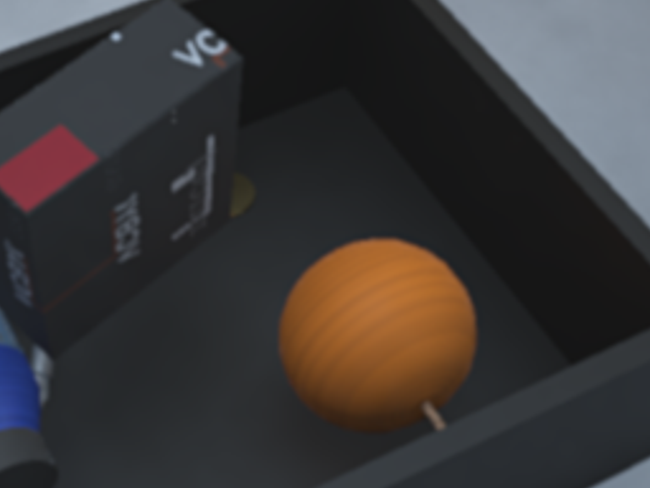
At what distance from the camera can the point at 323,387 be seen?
1.274ft

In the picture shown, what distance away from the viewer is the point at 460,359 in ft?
1.29

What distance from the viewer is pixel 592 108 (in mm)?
526

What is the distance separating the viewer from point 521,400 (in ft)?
1.15

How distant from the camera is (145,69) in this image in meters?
0.36

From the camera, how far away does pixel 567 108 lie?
1.725 feet

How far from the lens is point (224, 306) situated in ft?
1.49

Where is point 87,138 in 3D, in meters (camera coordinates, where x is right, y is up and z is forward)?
(-0.064, 0.028, 0.342)

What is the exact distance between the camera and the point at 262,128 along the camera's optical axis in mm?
508
